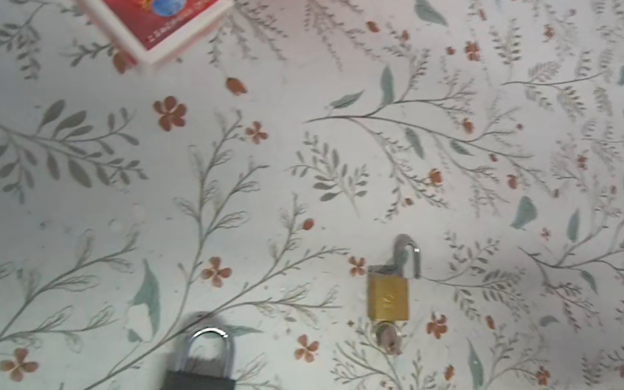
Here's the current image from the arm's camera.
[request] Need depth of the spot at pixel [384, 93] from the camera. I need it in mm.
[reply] The spot at pixel [384, 93] sits about 298 millimeters away.
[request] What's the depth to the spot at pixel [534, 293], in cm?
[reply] Estimated at 32.2 centimeters.
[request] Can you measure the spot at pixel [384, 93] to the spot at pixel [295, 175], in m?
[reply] About 0.088 meters.
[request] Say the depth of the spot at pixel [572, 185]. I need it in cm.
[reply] Approximately 36.8 centimeters.
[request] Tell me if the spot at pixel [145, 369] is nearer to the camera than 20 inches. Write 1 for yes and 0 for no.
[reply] 1
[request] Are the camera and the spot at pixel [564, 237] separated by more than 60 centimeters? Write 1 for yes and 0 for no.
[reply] 0
